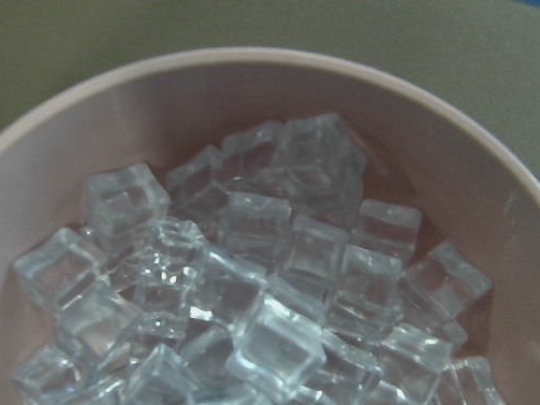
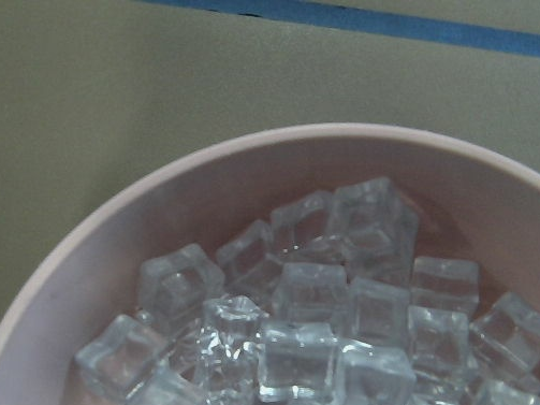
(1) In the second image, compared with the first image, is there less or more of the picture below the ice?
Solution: less
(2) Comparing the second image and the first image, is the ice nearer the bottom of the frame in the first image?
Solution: no
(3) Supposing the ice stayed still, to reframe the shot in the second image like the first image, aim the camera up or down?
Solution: down
